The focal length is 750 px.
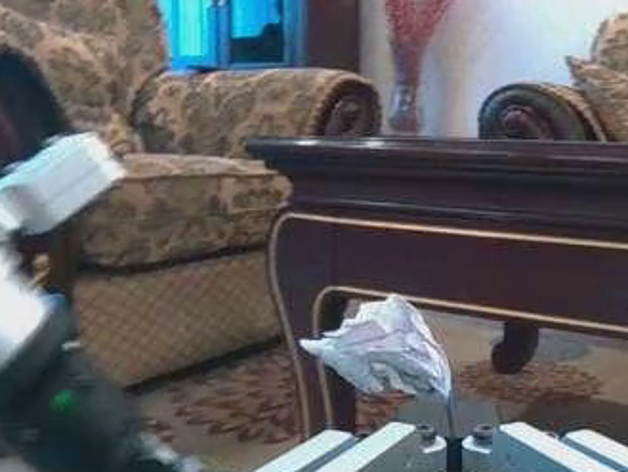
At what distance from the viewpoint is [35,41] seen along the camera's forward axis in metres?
1.767

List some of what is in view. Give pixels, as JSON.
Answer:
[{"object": "scrap", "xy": [378, 344]}]

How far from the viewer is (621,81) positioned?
6.691 ft

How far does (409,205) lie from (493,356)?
0.825 meters

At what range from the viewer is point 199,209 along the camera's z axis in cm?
144.2

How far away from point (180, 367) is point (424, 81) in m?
2.059

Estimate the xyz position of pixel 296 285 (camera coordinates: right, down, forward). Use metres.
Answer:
(-0.021, 0.069, 1.053)

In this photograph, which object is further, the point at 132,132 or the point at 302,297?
the point at 132,132

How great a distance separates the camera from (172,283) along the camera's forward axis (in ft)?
4.890

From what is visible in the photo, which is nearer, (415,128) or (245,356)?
(245,356)

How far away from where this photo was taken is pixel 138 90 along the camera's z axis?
6.826 feet

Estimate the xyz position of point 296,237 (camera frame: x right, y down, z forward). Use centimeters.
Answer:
(-2.1, 0.3, 103.9)

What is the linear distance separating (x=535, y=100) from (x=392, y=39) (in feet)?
3.977

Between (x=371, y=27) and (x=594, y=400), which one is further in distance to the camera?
(x=371, y=27)

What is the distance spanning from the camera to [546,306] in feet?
2.726

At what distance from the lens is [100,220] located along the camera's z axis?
1302 mm

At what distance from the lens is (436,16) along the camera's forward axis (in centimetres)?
303.4

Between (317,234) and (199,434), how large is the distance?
501mm
